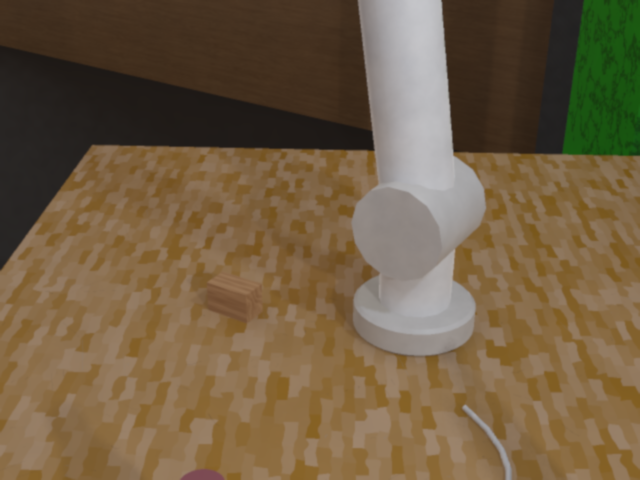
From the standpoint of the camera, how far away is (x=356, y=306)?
1013 millimetres

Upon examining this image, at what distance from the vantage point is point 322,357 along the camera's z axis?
3.208 ft

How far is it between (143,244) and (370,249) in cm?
39.2

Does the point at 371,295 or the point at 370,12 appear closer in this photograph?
the point at 370,12

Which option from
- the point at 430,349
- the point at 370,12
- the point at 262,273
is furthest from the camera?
the point at 262,273

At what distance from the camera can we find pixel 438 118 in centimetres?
90.3

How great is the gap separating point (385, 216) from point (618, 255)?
430 millimetres

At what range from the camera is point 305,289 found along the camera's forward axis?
111.0cm

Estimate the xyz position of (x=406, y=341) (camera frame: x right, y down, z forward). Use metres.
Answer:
(0.094, 0.110, 0.969)

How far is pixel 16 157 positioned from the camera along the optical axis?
3.40 meters

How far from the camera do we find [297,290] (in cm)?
110.8

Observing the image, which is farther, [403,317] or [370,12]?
[403,317]

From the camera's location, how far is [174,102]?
13.154ft

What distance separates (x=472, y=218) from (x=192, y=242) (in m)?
0.43

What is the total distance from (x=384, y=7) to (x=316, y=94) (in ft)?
9.72

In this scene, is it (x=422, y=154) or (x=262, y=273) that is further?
(x=262, y=273)

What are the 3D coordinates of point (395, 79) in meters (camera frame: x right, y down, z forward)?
(0.075, -0.159, 0.883)

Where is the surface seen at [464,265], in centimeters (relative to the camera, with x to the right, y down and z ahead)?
(19.0, 3.3, 117.0)

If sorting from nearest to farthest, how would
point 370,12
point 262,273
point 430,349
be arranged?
point 370,12 → point 430,349 → point 262,273

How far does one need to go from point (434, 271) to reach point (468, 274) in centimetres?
19.5

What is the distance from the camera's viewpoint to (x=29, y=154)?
3.43 m

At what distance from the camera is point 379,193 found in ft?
3.03

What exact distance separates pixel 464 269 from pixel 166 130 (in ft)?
8.85
